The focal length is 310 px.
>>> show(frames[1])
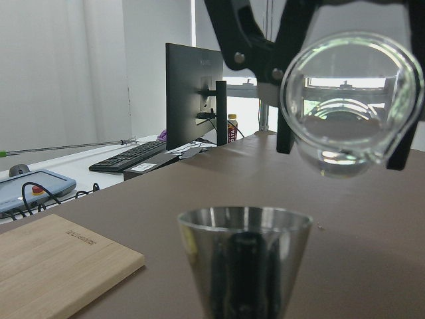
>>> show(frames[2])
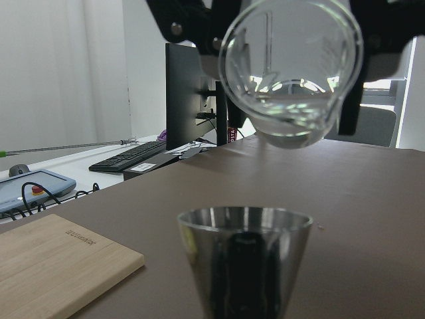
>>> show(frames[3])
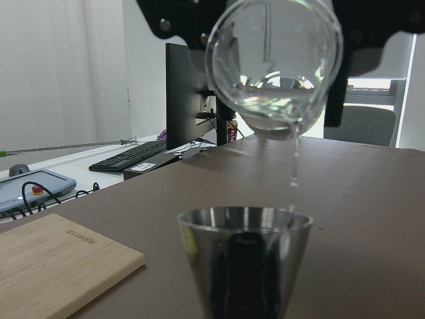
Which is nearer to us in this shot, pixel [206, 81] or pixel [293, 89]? pixel [293, 89]
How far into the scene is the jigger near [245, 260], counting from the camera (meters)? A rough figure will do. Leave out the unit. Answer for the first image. 0.1
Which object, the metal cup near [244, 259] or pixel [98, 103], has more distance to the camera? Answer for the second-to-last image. pixel [98, 103]
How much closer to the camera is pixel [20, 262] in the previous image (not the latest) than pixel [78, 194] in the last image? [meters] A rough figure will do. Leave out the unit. 0.3
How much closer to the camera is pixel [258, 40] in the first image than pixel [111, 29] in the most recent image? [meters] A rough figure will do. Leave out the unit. 2.1
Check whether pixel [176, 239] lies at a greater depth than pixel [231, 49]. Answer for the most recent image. yes
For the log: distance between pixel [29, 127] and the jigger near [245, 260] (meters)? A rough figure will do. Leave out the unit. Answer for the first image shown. 2.8
